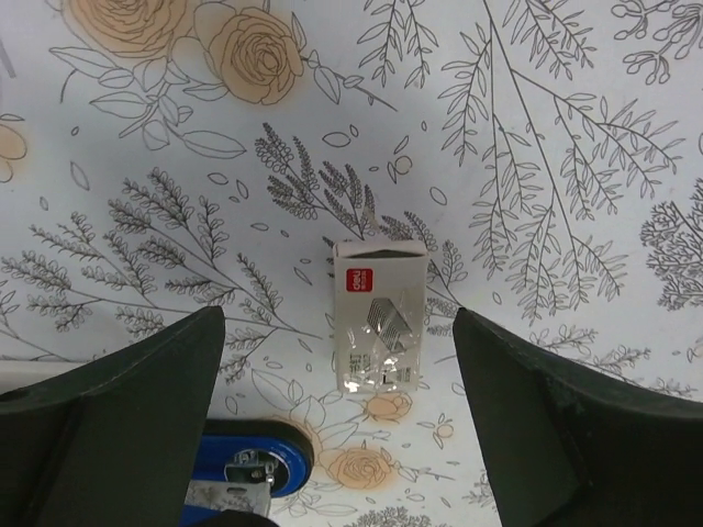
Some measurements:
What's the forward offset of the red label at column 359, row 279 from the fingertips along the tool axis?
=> Around 0.5 cm to go.
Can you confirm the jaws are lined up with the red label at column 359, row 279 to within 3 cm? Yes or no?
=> Yes
